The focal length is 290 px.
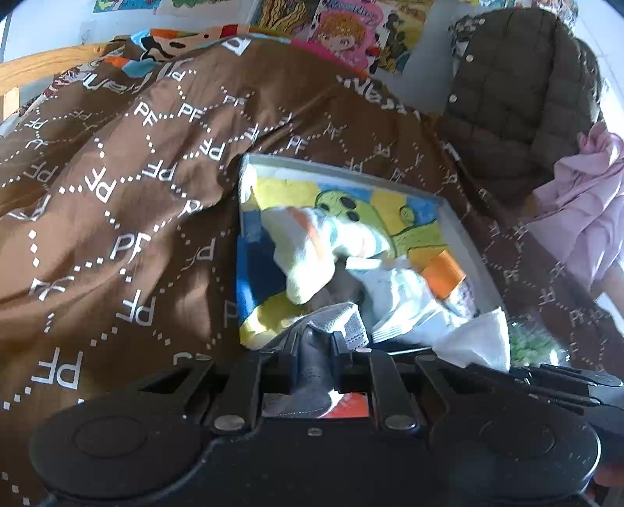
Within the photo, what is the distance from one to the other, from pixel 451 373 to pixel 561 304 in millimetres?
461

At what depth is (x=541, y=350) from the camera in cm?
28.6

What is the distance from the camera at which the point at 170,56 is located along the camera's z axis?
0.526 metres

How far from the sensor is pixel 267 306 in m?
0.236

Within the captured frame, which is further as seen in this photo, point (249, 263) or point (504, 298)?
point (504, 298)

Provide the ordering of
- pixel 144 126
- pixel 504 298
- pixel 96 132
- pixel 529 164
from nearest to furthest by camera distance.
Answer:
pixel 96 132
pixel 144 126
pixel 504 298
pixel 529 164

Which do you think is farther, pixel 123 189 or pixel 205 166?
pixel 205 166

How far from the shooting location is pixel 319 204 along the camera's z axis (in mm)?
385

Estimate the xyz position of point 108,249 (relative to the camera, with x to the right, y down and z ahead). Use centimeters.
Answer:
(-15.0, -1.4, 17.2)

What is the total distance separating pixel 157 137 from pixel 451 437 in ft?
1.124

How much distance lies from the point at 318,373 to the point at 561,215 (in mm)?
577

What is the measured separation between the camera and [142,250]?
0.676ft

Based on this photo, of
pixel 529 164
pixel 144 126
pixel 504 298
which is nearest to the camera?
pixel 144 126

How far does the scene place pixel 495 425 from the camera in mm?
52

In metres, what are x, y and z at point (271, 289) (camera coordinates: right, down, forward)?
(-0.036, 0.017, 0.241)

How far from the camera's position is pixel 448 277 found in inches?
11.93

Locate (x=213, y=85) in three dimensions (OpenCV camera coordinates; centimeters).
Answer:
(-14.8, -26.6, 34.5)

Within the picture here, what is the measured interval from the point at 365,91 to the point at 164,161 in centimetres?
42.7

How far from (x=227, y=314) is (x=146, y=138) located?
205mm

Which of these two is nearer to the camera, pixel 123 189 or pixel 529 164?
pixel 123 189

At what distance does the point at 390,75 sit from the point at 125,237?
0.993 meters

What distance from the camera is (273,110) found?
1.259ft

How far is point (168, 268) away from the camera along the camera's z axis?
0.747 feet
